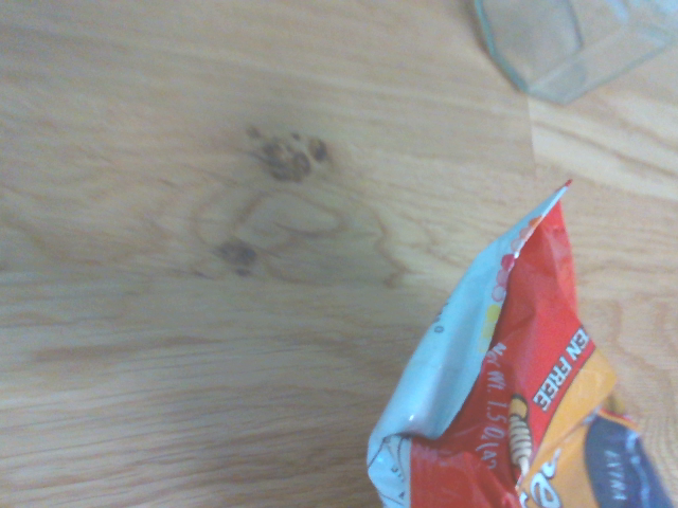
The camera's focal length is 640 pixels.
Along the viewing direction, how far away is pixel 343,422? Reply in plain English. Roughly 19 cm.
quick q: pixel 107,368 under 28 cm from the cam? Answer yes or no. yes
depth of pixel 248,469
Reply in plain English. Estimated at 17 cm.
Tell me the distance from the viewpoint to pixel 109,482. Reply in plain English. 15 cm, roughly.
Depth to pixel 127,350, please. Reply in plain English. The camera is 16 cm from pixel 127,350.
camera to pixel 50,445 distance pls
Reply in plain English. 15 cm.
